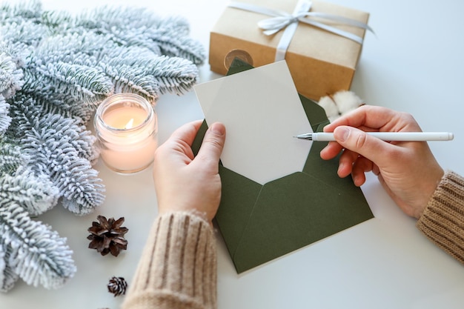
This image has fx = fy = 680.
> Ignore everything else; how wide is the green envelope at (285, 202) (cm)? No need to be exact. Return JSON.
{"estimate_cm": 13}
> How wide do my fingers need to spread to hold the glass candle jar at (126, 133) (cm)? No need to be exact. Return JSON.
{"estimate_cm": 6}
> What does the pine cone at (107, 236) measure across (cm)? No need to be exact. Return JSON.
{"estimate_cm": 4}
